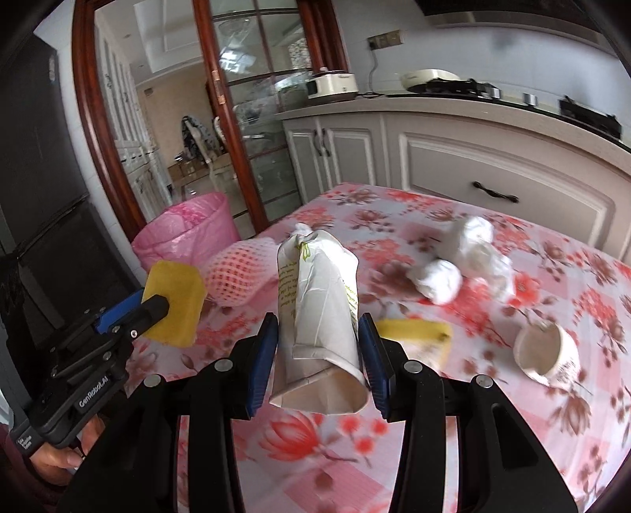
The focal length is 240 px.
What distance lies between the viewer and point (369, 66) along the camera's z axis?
110.3cm

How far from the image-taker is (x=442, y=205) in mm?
421

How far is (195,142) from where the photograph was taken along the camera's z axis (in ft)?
6.994

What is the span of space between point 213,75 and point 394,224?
132.7 centimetres

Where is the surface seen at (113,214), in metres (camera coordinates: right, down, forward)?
(-1.093, -0.245, 0.941)

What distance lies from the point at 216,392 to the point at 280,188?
1.643 m

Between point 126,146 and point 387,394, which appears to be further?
point 126,146

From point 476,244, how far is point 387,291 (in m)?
0.119

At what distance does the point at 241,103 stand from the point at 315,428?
5.076 feet

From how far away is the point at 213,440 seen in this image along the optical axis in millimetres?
44

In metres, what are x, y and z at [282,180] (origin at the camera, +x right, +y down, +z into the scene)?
(-0.237, -0.544, 1.579)

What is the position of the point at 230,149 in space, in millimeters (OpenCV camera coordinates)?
(-508, -649, 1255)

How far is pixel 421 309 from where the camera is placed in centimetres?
24.7

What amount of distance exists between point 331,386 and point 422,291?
17.7 centimetres

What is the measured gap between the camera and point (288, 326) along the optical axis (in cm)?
11.0

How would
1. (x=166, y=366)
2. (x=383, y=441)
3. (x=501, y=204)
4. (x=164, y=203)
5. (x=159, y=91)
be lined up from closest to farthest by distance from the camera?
(x=383, y=441) < (x=166, y=366) < (x=501, y=204) < (x=164, y=203) < (x=159, y=91)

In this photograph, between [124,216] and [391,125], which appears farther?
[124,216]

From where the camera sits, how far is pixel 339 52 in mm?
1154

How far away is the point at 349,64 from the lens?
1210 millimetres

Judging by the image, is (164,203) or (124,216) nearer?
(124,216)

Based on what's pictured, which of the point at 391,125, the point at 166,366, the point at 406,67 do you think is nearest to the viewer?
the point at 166,366

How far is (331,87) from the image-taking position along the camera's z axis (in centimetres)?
104.8

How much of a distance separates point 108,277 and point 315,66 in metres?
1.795
